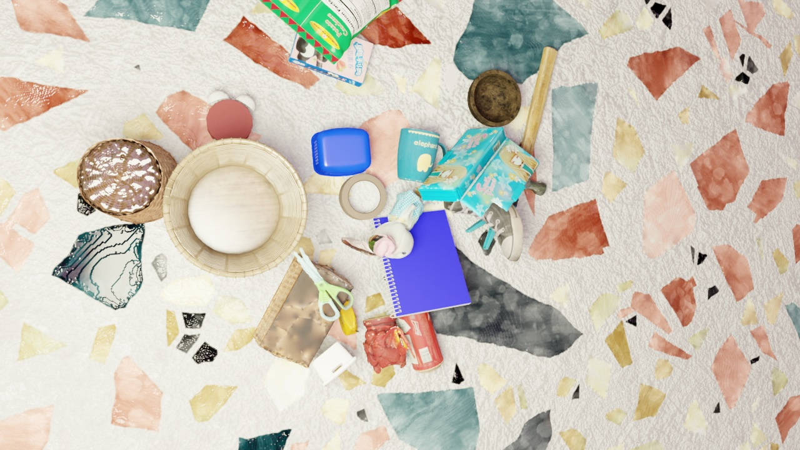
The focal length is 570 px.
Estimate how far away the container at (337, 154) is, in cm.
114.5
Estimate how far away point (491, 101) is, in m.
1.217
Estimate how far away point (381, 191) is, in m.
1.158
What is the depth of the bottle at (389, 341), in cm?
115.4
